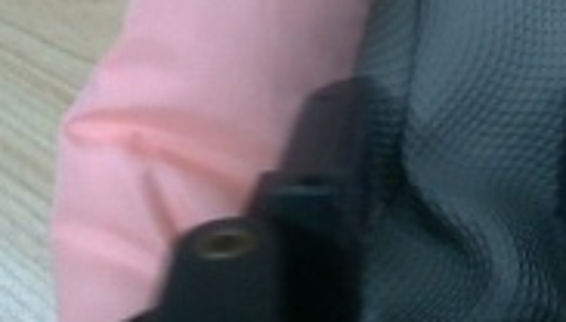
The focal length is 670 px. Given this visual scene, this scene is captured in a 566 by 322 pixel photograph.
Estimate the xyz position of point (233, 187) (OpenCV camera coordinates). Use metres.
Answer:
(-0.006, 0.003, 0.091)

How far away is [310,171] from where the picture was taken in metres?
0.08

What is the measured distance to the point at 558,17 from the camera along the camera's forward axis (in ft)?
0.29

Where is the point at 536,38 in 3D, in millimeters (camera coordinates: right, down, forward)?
(36, -17, 90)

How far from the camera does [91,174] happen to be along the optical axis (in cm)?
9.5

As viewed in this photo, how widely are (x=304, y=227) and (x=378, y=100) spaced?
0.03 metres

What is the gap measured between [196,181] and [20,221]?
0.211 ft

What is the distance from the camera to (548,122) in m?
0.09

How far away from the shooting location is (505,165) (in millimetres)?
92

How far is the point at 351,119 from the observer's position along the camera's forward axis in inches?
3.43

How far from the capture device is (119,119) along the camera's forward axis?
0.313 feet

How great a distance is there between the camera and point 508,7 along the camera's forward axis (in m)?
0.09

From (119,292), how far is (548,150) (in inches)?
2.39

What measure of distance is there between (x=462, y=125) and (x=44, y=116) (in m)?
0.09

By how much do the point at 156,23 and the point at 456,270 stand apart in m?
0.06

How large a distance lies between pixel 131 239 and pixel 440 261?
0.04 metres

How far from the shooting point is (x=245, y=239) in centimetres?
7.2

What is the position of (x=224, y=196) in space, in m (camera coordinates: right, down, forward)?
(-0.007, 0.004, 0.091)
